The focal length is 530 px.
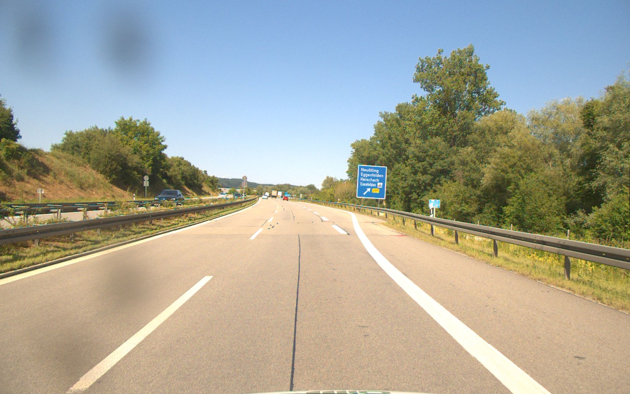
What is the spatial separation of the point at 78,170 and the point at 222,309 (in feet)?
240

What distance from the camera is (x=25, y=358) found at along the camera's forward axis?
5.14 m

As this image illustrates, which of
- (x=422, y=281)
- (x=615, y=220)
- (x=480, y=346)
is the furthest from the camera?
(x=615, y=220)

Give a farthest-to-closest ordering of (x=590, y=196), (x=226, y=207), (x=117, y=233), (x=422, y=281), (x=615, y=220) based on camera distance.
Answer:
(x=226, y=207) > (x=590, y=196) > (x=615, y=220) > (x=117, y=233) > (x=422, y=281)

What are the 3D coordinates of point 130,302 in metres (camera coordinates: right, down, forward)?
(-2.76, 1.52, 7.73)

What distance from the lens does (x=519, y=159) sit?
170 ft

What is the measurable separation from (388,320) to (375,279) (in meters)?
3.40

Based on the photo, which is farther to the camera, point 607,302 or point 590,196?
point 590,196

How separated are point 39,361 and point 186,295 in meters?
3.36

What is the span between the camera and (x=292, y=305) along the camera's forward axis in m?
7.61

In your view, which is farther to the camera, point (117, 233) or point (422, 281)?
point (117, 233)

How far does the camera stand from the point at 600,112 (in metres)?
39.9

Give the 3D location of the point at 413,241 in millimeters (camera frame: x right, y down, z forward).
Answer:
(3301, 1582, 18645)

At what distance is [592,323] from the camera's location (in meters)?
6.48

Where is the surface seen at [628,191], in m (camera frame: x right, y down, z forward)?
(18.41, -0.13, 31.63)

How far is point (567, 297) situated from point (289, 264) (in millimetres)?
5961

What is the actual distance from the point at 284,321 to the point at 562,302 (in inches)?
167

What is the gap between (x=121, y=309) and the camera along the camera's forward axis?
736 centimetres

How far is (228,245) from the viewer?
16604 mm

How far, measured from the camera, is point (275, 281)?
32.1 feet

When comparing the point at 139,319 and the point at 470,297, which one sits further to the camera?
the point at 470,297

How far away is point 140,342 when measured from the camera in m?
5.60

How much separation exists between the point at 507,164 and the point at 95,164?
59.2 metres
